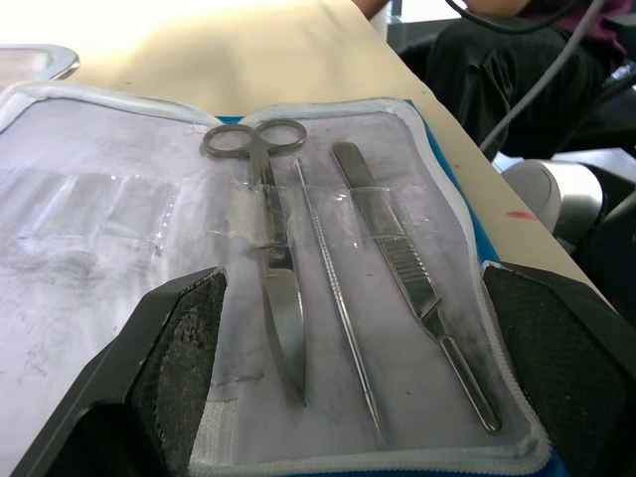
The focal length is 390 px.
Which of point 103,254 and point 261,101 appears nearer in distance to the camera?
point 103,254

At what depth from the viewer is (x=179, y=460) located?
65mm

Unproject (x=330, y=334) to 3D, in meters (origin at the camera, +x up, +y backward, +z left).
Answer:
(-0.025, -0.099, -0.003)

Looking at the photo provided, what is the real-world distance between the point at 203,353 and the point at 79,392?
0.03 m

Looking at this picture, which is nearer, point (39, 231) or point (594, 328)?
point (594, 328)

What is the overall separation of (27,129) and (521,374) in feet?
0.61

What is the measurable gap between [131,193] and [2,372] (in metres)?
0.06

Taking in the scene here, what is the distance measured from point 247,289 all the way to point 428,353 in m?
0.05

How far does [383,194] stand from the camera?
13.5 centimetres

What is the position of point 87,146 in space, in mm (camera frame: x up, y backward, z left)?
(34, -148, 89)

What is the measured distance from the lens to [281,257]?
11.5 centimetres

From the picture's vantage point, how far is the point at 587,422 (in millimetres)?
63

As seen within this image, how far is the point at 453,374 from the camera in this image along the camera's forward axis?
0.294 ft

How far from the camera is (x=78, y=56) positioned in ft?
0.75

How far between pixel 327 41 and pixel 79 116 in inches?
6.45

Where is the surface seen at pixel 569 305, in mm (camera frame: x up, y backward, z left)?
(-12, -68, -44)

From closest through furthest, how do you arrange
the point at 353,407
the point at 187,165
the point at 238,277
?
the point at 353,407, the point at 238,277, the point at 187,165

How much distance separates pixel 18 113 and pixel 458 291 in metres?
0.18

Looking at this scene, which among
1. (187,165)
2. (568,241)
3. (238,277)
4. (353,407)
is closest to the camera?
(353,407)

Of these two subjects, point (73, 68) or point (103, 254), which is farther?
point (73, 68)

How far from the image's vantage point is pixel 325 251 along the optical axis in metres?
0.12

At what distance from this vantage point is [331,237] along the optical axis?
12.2 cm

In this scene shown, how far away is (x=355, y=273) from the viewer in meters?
0.11
